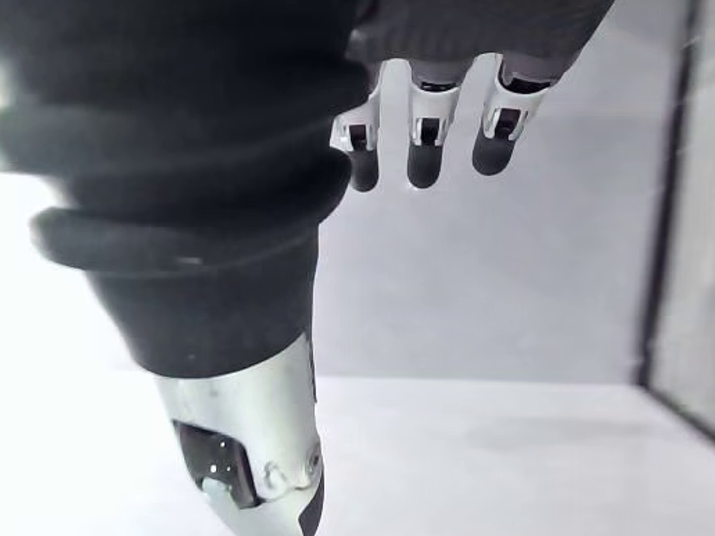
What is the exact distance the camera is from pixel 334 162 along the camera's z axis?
0.203 ft

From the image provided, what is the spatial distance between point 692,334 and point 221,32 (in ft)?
3.297

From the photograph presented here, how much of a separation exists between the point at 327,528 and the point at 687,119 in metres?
0.985

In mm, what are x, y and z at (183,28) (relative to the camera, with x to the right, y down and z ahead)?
(-17, -23, 41)

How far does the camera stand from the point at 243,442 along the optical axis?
0.082 metres

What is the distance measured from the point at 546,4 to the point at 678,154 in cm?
97.7

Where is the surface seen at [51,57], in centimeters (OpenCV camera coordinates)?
(-2.9, -2.0, 3.9)

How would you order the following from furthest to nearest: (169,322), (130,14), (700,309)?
(700,309) → (169,322) → (130,14)

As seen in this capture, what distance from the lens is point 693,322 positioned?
786 millimetres

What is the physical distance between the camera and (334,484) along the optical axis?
0.775 metres

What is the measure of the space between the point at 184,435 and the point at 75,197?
0.147 ft

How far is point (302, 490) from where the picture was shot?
0.094 m

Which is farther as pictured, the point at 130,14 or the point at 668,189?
the point at 668,189

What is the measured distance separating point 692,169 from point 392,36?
96.5 cm

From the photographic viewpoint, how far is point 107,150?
0.044 m

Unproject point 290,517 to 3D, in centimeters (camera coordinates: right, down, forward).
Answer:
(-1.4, 5.1, 8.6)

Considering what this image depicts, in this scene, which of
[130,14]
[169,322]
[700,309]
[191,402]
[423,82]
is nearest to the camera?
[130,14]

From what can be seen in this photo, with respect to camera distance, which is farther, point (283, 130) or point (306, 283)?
point (306, 283)

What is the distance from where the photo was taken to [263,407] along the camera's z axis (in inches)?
3.38

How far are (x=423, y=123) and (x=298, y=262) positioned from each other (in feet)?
0.381

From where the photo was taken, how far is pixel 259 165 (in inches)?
1.97

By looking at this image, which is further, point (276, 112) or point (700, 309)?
point (700, 309)

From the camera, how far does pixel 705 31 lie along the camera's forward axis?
74.3cm
